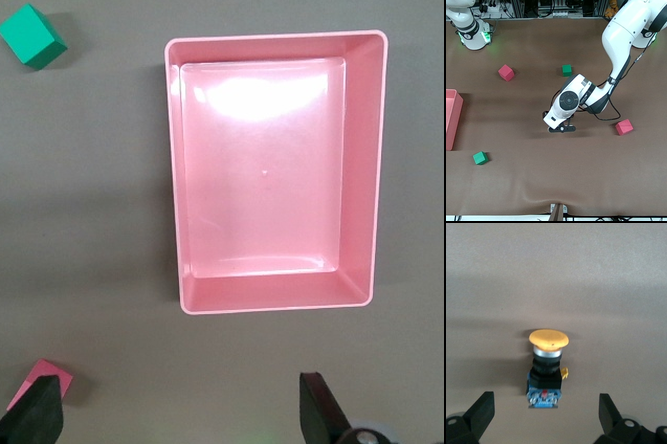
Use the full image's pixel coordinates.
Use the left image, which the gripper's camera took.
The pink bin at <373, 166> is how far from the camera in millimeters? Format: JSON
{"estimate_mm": 486}

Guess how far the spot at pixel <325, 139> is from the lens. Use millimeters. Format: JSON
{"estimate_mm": 562}

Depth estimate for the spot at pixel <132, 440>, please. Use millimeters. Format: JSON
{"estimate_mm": 668}

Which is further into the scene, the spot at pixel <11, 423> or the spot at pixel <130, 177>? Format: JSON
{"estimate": "spot at pixel <130, 177>"}

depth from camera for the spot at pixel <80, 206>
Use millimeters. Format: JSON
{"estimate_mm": 569}

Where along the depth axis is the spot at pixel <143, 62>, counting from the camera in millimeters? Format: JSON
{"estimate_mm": 528}

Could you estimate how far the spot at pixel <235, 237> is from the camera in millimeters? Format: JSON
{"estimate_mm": 591}

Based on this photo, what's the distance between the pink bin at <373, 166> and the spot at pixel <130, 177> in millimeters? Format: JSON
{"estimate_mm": 316}

